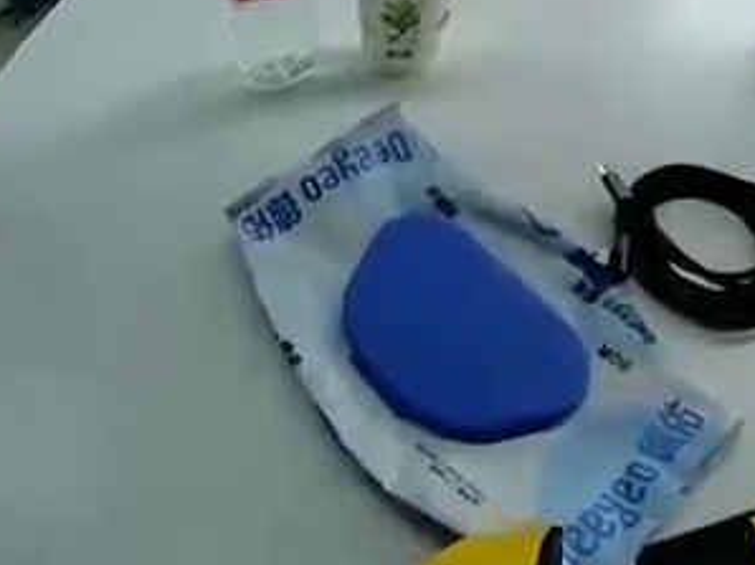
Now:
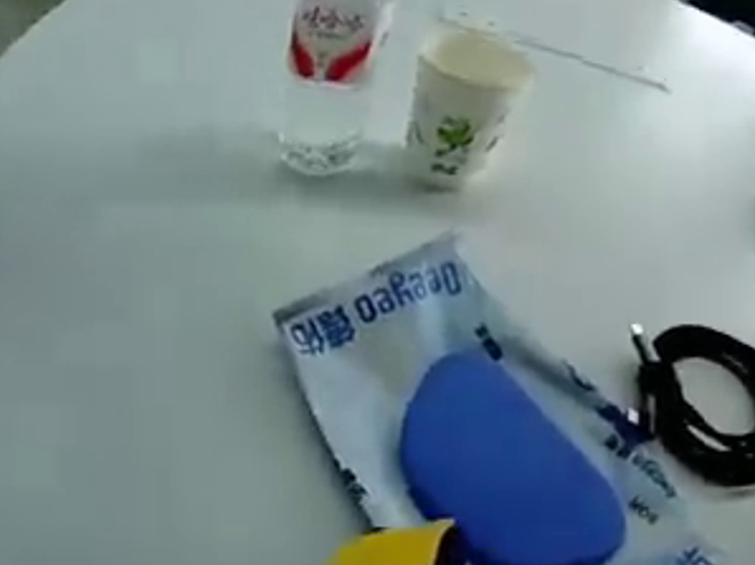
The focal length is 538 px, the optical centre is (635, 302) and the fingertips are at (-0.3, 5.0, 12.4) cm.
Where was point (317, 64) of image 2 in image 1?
out of view
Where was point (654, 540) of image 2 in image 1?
[628, 391]
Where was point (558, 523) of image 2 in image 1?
[513, 379]
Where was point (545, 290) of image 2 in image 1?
[512, 149]
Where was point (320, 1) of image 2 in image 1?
out of view
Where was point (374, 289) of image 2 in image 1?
[319, 169]
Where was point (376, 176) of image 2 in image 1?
[335, 77]
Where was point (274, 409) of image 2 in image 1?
[227, 299]
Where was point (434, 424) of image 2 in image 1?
[380, 288]
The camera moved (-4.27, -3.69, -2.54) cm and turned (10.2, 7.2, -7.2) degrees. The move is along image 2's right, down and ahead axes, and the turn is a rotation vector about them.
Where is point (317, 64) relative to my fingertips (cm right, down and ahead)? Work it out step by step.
In image 1: out of view, so can't triangulate
Depth by eye ≈ 21.9 cm
Right of the camera ≈ -16.2 cm
Down from the camera ≈ -12.1 cm
From the fingertips = (right, down, depth) − fingertips = (-16.2, -12.1, 21.9) − (-0.3, 5.0, 12.4) = (-15.9, -17.1, 9.5) cm
Would the fingertips close on that exact spot? no
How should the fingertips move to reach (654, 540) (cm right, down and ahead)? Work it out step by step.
In image 1: (628, 391)
Lens distortion: noticeable, but triangulation still works here
With the camera's turn undone = (628, 391) rotated by (-10.2, -7.2, 7.2) degrees = (540, 489)
Disparity in x = 540 − 654 = -114 px
Pixels from centre = 540 − 635 = -95 px
Depth = (focal length × move right − pixels from centre × move ahead) / disparity = (538 × (-4.27) − (-95) × (-2.54)) / (-114) = (-2297.26 − 241.3) / (-114) = -2538.56 / (-114) = 22.3 cm
Right of the camera ≈ 0.8 cm
Down from the camera ≈ 10.6 cm
From the fingertips = (right, down, depth) − fingertips = (0.8, 10.6, 22.3) − (-0.3, 5.0, 12.4) = (1.1, 5.6, 9.9) cm
Would the fingertips close on that exact spot? no
